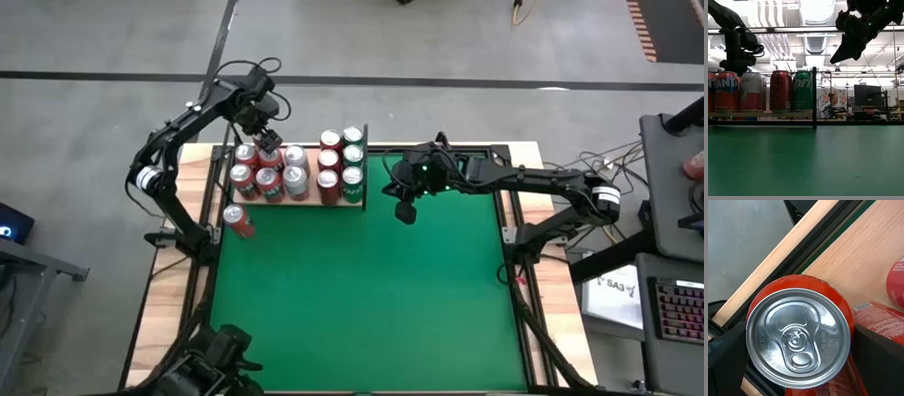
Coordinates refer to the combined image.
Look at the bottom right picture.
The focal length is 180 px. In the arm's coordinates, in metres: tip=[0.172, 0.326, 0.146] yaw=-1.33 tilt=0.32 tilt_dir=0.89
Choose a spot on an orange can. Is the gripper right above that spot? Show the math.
Orange can: pixel (798, 335)
Spot straight below the gripper: (799, 330)
Gap right in the image: about 0.002 m
Gap up in the image: about 0.003 m
Image right, in the arm's axes = (cos(yaw), sin(yaw)) = (cos(-1.33), sin(-1.33)) = (0.238, -0.971)
Image up, in the arm's axes = (-sin(yaw), cos(yaw)) = (0.971, 0.238)
Move = gap right * image right + gap up * image up = 0.002 * (0.238, -0.971) + 0.003 * (0.971, 0.238) = (0.003, -0.001) m
New position = tip + move = (0.172, 0.326) + (0.003, -0.001) = (0.175, 0.325) m
Distance to move = sqrt(0.003^2 + (-0.001)^2) = 0.003 m
Lined up (within 0.02 m)? 0.003 < 0.02, so yes
